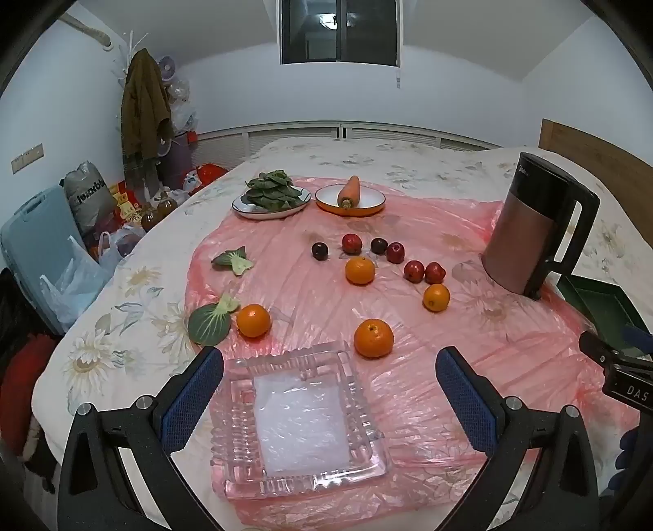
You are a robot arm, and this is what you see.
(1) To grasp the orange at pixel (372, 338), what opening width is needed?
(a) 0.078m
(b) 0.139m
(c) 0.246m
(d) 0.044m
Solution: (d)
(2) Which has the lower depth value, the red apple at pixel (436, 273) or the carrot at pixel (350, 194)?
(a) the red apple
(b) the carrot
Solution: (a)
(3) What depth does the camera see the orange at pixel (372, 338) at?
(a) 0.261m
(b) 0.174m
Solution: (a)
